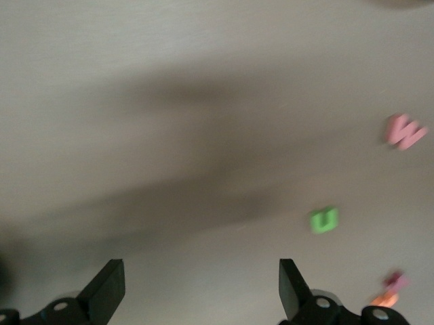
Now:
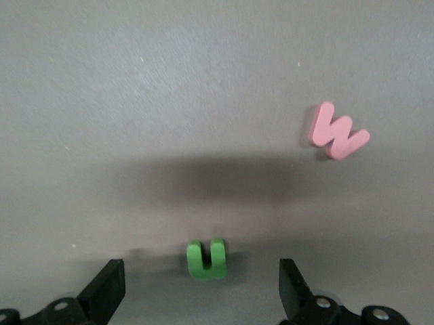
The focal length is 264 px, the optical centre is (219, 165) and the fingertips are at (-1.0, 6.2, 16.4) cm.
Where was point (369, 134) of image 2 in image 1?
[428, 128]
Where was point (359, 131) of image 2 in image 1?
[420, 129]
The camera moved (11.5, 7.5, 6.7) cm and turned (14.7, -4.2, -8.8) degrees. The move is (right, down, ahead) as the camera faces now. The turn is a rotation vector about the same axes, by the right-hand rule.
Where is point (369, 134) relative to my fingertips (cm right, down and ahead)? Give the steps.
In image 1: (428, 128)
Lens distortion: small
Corrected for the turn = (428, 128) rotated by (-14.7, 4.2, 8.8) degrees = (463, 232)
Disparity in y = 232 - 134 = 98 px
Pixels from centre = 232 - 165 = 67 px
Depth = (focal length × move down - pixels from centre × move ahead) / disparity = (264 × 7.5 - 67 × 6.7) / 98 = (1980 - 448.9) / 98 = 1531.1 / 98 = 15.6 cm
Right of the camera ≈ 9.0 cm
Down from the camera ≈ -1.9 cm
Offset = (right, down, depth) - fingertips = (9.0, -1.9, 15.6) - (-1.0, 6.2, 16.4) = (10.0, -8.1, -0.8) cm
Between the fingers? no
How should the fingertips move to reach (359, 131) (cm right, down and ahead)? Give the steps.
In image 1: (420, 129)
Lens distortion: small
Corrected for the turn = (420, 129) rotated by (-14.7, 4.2, 8.8) degrees = (454, 232)
Disparity in y = 232 - 131 = 101 px
Pixels from centre = 232 - 165 = 67 px
Depth = (focal length × move down - pixels from centre × move ahead) / disparity = (264 × 7.5 - 67 × 6.7) / 101 = (1980 - 448.9) / 101 = 1531.1 / 101 = 15.2 cm
Right of the camera = (x - centre x) × depth / focal length = (359 - 219) × 15.2 / 264 = 8.1 cm
Down from the camera = (y - centre y) × depth / focal length = (131 - 165) × 15.2 / 264 = -2.0 cm
Offset = (right, down, depth) - fingertips = (8.1, -2.0, 15.2) - (-1.0, 6.2, 16.4) = (9.1, -8.2, -1.2) cm
Between the fingers? no
